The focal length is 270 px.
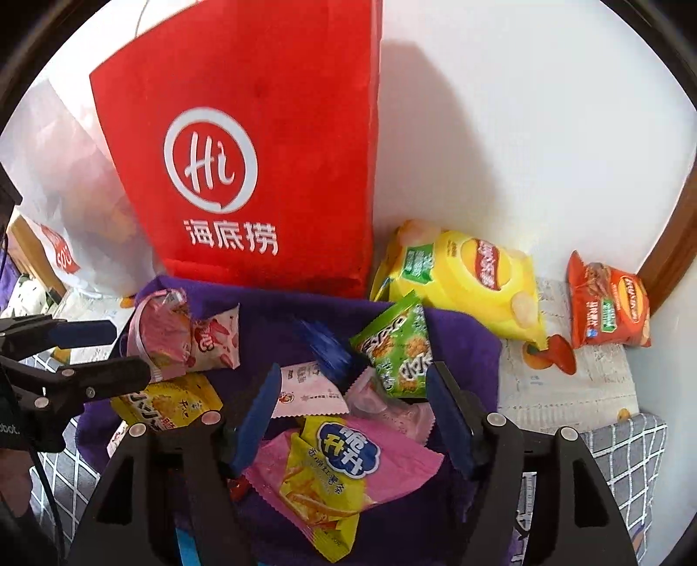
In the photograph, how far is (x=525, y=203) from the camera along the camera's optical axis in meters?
0.243

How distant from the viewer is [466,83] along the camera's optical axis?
0.166m

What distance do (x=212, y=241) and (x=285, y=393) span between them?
0.467 feet

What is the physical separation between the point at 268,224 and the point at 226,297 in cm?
9.6

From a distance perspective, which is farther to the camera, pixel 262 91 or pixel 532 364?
pixel 532 364

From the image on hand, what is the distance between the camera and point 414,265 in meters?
0.235

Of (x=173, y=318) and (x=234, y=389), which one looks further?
(x=234, y=389)

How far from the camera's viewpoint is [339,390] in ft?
0.575

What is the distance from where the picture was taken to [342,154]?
0.438ft

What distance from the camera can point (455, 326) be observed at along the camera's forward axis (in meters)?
0.213

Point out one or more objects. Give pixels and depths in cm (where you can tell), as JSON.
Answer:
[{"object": "orange chip bag", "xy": [610, 301]}, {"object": "tall red paper bag", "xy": [244, 174], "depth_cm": 15.3}, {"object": "green packet", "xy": [397, 348], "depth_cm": 18.4}, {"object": "yellow chip bag", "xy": [471, 279], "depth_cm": 23.5}]

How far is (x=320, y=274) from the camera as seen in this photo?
21.1cm

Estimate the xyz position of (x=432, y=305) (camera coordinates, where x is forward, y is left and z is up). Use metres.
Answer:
(0.227, -0.068, -0.008)

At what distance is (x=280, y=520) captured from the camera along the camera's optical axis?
0.434 feet

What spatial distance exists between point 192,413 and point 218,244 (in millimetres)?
139

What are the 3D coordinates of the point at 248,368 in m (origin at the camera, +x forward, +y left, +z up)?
(0.213, 0.092, -0.062)

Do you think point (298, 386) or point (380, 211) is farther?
point (380, 211)

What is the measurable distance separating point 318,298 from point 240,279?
3.06 inches
